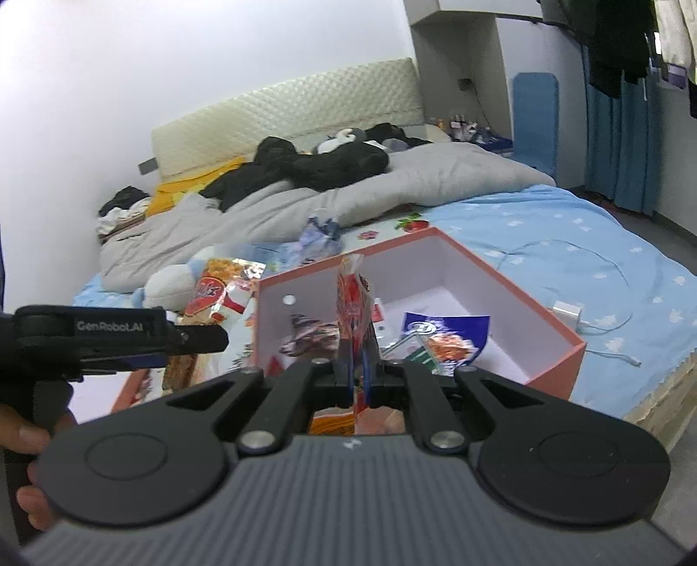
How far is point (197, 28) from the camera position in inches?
60.37

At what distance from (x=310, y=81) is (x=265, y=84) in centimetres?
30.1

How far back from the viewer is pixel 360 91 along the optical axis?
1837 millimetres

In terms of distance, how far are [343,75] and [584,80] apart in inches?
66.33

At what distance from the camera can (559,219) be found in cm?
68.7

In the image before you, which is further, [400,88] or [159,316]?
[400,88]

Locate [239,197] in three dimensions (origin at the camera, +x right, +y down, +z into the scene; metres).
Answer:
(-0.394, -0.252, 1.053)

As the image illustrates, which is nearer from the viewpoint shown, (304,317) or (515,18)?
(304,317)

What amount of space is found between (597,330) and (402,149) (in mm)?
1189

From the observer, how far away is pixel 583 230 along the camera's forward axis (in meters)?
0.622

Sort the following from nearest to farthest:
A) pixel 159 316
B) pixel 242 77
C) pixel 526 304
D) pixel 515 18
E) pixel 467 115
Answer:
1. pixel 159 316
2. pixel 526 304
3. pixel 515 18
4. pixel 242 77
5. pixel 467 115

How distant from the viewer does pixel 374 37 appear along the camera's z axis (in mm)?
1739

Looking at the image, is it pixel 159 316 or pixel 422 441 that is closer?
pixel 422 441

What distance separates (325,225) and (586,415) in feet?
2.337

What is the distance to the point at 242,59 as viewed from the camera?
170.5cm

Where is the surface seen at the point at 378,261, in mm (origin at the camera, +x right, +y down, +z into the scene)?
(41, -14, 530)

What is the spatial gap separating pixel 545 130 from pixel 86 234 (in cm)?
276.6

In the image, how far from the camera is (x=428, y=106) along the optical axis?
6.378 ft

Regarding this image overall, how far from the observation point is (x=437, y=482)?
0.145 feet

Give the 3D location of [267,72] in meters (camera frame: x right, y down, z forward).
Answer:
(-0.559, -1.283, 1.777)

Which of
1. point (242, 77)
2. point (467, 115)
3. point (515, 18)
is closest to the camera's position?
point (515, 18)

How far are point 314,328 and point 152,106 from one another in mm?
2217

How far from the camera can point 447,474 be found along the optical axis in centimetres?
4.6
